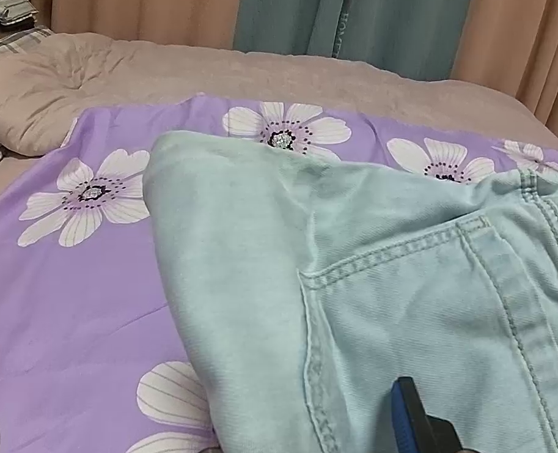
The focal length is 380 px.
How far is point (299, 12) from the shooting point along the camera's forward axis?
45.66 inches

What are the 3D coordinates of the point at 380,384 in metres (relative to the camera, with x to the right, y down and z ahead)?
(0.030, 0.048, 0.104)

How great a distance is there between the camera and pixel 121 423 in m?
0.237

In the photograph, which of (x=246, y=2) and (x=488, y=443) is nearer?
(x=488, y=443)

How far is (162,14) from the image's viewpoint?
1.167 metres

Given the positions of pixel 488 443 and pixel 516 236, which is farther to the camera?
pixel 516 236

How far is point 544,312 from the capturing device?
0.342 feet

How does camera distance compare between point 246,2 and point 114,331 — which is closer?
point 114,331

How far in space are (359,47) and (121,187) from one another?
102.2 centimetres

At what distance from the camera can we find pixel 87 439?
22.1 cm

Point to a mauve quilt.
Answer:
(114, 71)

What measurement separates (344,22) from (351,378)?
4.394 ft

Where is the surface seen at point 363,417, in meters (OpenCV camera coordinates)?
(0.024, 0.057, 0.099)

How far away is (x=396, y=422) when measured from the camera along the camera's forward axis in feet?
0.286

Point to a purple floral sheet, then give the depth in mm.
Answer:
(40, 310), 324 mm

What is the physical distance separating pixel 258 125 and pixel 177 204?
52.3 centimetres

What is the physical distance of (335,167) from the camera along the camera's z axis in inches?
5.94

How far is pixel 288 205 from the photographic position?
0.140 metres

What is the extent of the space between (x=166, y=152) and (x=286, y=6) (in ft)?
4.092
